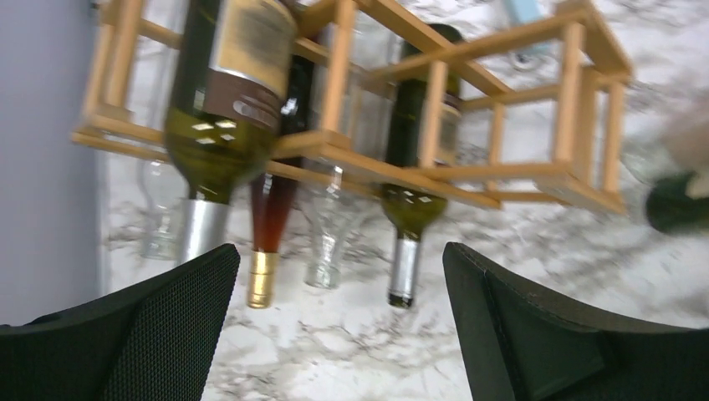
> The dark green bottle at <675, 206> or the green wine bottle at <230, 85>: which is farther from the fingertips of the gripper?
the dark green bottle
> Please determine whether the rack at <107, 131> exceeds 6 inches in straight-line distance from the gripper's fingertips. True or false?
true
